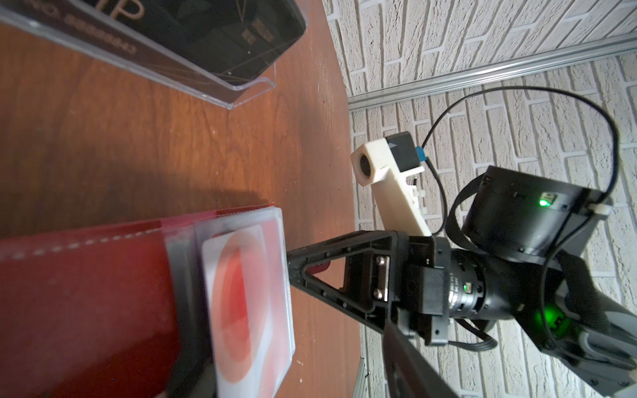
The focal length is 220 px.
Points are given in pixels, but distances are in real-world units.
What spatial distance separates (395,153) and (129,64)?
0.169 metres

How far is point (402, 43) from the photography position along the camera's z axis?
0.540 m

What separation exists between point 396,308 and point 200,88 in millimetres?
166

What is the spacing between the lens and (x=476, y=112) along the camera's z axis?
0.628m

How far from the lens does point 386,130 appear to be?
0.700m

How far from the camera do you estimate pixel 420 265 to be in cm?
14.7

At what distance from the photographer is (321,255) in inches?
6.34

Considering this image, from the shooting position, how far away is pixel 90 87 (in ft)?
0.222

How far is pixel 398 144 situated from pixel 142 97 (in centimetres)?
16.9

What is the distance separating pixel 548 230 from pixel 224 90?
0.225m

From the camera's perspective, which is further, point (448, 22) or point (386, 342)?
point (448, 22)

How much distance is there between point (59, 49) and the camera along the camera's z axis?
0.203 feet

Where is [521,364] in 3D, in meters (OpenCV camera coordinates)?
(0.500, 0.350, 0.527)

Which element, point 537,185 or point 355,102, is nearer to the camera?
point 537,185

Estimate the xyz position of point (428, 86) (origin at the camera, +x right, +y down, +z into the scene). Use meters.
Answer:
(0.347, -0.333, 0.659)

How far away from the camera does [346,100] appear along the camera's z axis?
650mm

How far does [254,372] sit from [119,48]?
0.126 meters

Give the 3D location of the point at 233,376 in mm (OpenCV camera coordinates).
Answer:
(-29, 58, 81)

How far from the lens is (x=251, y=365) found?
0.098 m

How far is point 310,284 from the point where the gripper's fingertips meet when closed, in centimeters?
6.3

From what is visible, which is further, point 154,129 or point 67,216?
point 154,129

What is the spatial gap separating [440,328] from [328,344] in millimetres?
193

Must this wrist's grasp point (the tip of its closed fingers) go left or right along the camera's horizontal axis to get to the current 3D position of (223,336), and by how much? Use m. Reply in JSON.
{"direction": "left", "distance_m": 0.032}

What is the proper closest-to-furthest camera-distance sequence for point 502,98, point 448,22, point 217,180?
point 217,180
point 448,22
point 502,98

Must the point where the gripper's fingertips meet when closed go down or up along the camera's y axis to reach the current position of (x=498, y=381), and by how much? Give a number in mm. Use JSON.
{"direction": "down", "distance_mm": 345}

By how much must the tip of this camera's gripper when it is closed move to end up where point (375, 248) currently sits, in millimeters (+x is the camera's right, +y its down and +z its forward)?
(46, -23, 63)

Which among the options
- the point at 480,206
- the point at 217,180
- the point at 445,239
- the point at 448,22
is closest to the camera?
the point at 217,180
